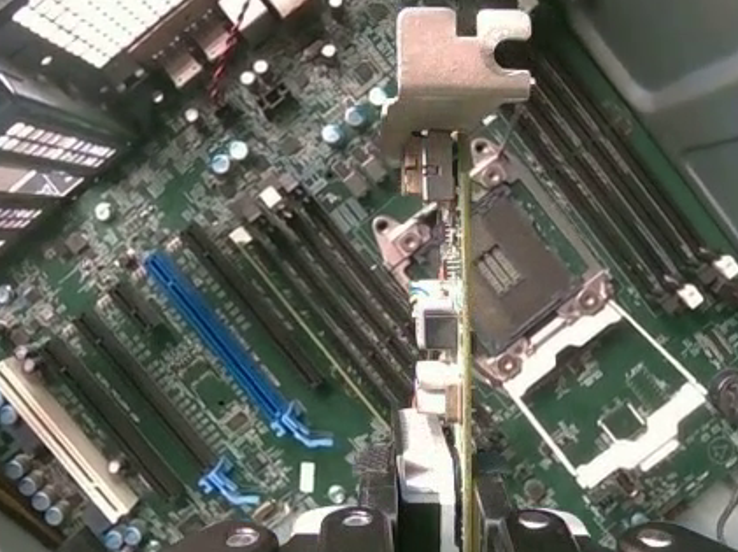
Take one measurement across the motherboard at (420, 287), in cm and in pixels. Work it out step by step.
True size ~ 30.3 cm
Endpoints: (107, 542), (631, 116)
Size in the image = sqrt((631 - 107)**2 + (542 - 116)**2) = 675 px
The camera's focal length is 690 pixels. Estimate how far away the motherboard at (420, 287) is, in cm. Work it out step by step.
Distance = focal length * true size / size in the image = 690 * 30.3 / 675 = 31.0 cm
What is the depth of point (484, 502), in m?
0.13
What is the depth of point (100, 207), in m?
0.30
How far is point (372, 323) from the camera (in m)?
0.31
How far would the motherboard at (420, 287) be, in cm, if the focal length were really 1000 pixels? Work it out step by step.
Distance = focal length * true size / size in the image = 1000 * 30.3 / 675 = 44.9 cm
